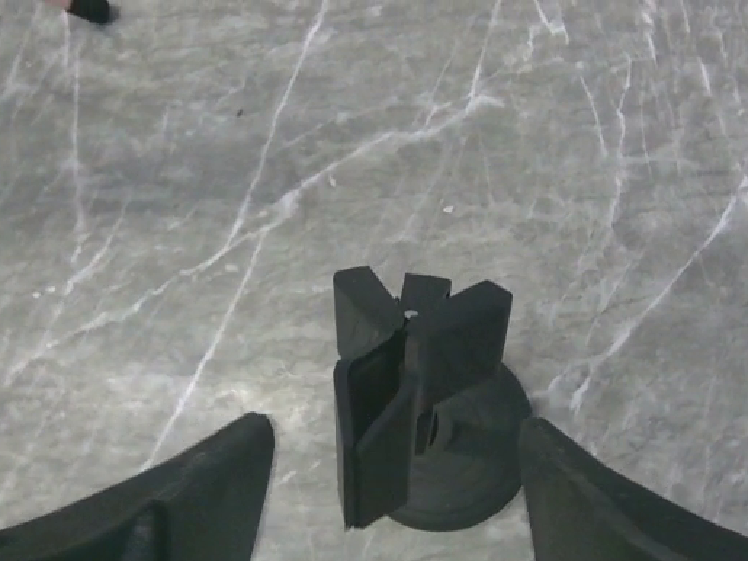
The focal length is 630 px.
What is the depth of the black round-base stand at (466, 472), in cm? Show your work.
Physical size ≈ 9.8 cm
Endpoints: (441, 530), (511, 372)
Size in the image = √((511 - 441)² + (530 - 372)²) = 173 px
Distance from the camera = focal length · physical size / size in the image = 630 · 9.8 / 173 = 35.7 cm
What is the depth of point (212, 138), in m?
0.416
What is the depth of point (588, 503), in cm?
8.7
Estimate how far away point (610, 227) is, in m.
0.383
